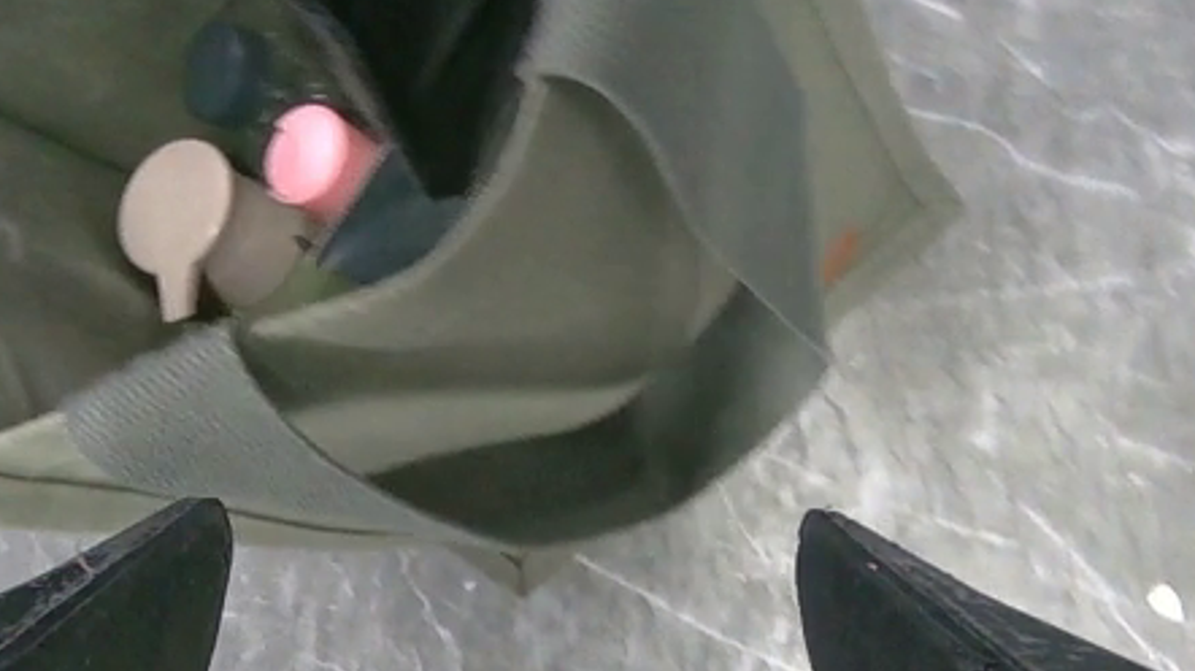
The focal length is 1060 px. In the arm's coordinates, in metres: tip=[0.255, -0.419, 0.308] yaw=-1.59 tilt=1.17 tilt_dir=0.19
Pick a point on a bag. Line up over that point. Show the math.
Bag: at (9, 90)
Going straight down, the gripper lands at: (865, 623)
Gap right in the picture ≈ -0.243 m
Gap up in the picture ≈ 0.175 m
Picture right, in the arm's axes = (cos(yaw), sin(yaw)) = (cos(-1.59), sin(-1.59)) = (-0.019, -1.000)
Picture up, in the arm's axes = (-sin(yaw), cos(yaw)) = (1.000, -0.019)
Move = gap right × picture right + gap up × picture up = -0.243 × (-0.019, -1.000) + 0.175 × (1.000, -0.019) = (0.180, 0.240) m
New position = tip + move = (0.255, -0.419) + (0.180, 0.240) = (0.435, -0.179) m
Distance to move = √(0.180² + 0.240²) = 0.300 m
Already lined up (within 0.02 m)? 0.300 ≥ 0.02, so no
